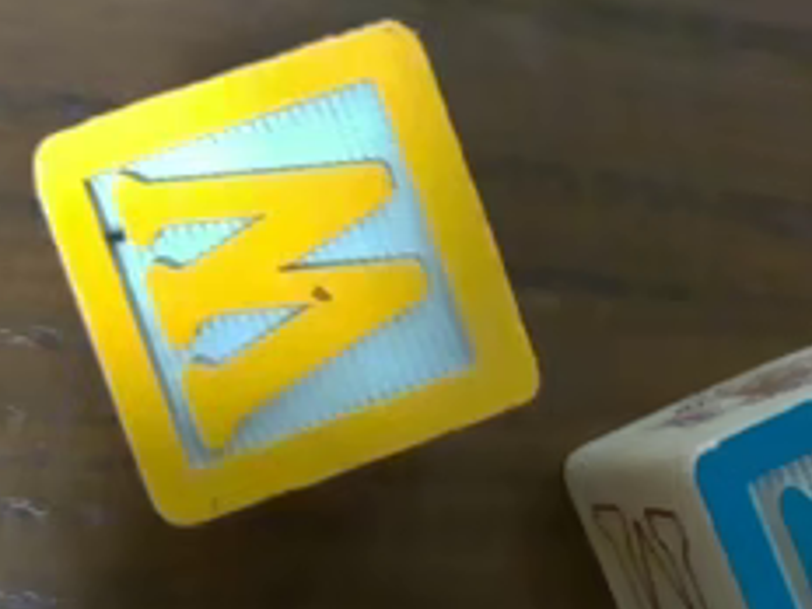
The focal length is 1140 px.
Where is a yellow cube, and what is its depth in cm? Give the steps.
Position in the image: (260, 204)
Endpoints: (215, 78), (355, 463)
Apparent size = √((355 − 215)² + (463 − 78)²) = 410 px
True size ≈ 3.0 cm
Depth = focal length × true size / apparent size = 1140 × 3.0 / 410 = 8.3 cm
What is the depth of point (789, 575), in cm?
8.5
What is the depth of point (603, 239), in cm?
11.6
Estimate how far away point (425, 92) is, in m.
0.082
